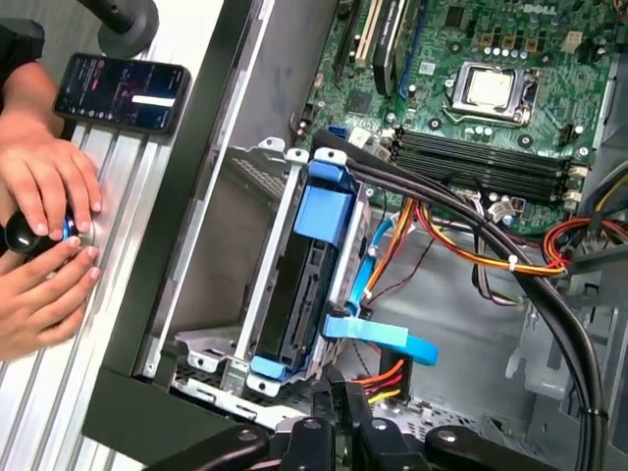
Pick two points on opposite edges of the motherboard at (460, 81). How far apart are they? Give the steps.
Physical span ≈ 25.4 cm
Edges: (328, 35), (599, 130)
Apparent span = √((599 − 328)² + (130 − 35)²) = 287 px
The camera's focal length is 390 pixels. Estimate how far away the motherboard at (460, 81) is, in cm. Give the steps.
Depth = focal length × physical span / apparent span = 390 × 25.4 / 287 = 34.5 cm
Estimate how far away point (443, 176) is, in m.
0.327
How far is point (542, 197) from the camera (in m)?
0.308
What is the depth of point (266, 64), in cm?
28.5
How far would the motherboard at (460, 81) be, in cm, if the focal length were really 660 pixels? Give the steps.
Depth = focal length × physical span / apparent span = 660 × 25.4 / 287 = 58.4 cm
